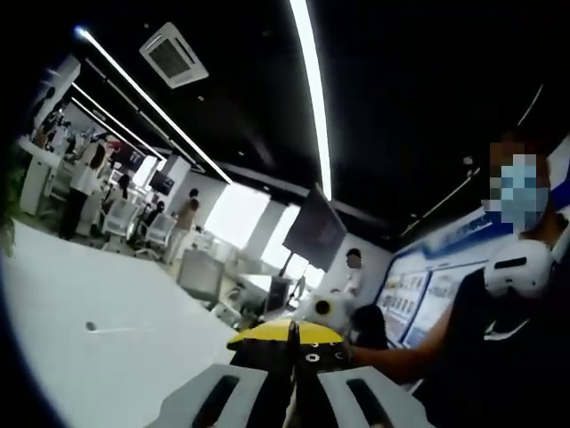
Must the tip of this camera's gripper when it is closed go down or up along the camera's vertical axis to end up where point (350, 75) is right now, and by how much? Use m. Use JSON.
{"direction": "up", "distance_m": 1.479}

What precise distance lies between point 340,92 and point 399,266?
10.786 ft

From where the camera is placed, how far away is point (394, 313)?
2.414 metres

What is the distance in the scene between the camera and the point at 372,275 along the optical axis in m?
3.980

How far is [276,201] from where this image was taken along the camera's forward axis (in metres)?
5.050

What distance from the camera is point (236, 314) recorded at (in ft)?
4.518

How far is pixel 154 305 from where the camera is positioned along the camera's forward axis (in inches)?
23.90

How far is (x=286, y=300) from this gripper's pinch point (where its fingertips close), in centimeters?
115.7

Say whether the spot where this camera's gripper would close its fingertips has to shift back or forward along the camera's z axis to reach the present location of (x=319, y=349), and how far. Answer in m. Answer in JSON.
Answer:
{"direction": "back", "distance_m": 0.049}

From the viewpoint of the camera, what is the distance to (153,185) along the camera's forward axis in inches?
103.79

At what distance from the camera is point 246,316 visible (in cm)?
212.2

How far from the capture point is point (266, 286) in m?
2.370

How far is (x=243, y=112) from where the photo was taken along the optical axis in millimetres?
2414

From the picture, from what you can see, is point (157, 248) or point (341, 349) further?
point (157, 248)

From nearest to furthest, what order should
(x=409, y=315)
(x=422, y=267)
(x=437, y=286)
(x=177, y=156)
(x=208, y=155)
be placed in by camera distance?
(x=437, y=286) < (x=409, y=315) < (x=422, y=267) < (x=208, y=155) < (x=177, y=156)

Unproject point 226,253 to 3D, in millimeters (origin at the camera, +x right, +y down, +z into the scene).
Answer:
(-1617, 529, 4274)

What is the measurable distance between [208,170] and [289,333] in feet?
20.450

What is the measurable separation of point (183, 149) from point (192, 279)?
4.917 metres

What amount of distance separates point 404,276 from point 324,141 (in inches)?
100.42

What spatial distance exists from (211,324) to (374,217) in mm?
3501

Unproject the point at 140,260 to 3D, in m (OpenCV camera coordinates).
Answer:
(-0.967, 0.183, 0.876)

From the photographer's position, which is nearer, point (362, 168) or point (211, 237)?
point (362, 168)

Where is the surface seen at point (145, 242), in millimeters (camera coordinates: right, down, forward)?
(-2588, 183, 2516)

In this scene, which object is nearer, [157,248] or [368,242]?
[157,248]

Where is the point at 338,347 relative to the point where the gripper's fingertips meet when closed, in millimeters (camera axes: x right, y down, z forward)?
(23, 4, -49)

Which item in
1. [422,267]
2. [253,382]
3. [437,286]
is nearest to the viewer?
[253,382]

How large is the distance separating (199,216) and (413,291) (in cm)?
553.0
